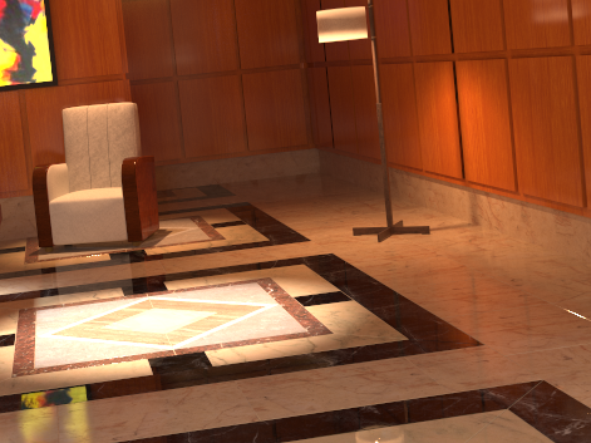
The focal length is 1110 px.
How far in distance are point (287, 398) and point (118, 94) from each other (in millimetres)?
4874

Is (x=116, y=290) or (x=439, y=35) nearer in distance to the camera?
(x=116, y=290)

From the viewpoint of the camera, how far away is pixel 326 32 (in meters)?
6.72

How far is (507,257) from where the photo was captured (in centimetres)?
605

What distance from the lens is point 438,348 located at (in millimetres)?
4413

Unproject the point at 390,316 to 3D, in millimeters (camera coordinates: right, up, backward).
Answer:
(414, -414, -4974)

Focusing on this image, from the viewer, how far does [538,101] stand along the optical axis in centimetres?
593

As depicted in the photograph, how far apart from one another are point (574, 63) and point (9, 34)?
4350 millimetres

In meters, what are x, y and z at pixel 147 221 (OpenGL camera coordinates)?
(-1.02, 0.00, -7.61)

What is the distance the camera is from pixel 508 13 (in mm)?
6138

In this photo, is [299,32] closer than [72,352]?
No

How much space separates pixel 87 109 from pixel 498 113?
300 centimetres

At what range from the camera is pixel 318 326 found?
490 centimetres

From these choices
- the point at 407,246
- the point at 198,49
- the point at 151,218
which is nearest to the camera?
the point at 407,246

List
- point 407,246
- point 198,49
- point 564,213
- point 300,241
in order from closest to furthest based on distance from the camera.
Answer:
point 564,213
point 407,246
point 300,241
point 198,49

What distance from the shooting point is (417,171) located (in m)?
8.09

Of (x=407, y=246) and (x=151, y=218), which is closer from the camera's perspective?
(x=407, y=246)

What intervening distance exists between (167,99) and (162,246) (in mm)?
3497

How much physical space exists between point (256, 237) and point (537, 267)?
2247mm

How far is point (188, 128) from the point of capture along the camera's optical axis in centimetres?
1070

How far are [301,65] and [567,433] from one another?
7.83m

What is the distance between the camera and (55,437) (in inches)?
146

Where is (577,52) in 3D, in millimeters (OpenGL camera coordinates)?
(1369, 827, -5482)
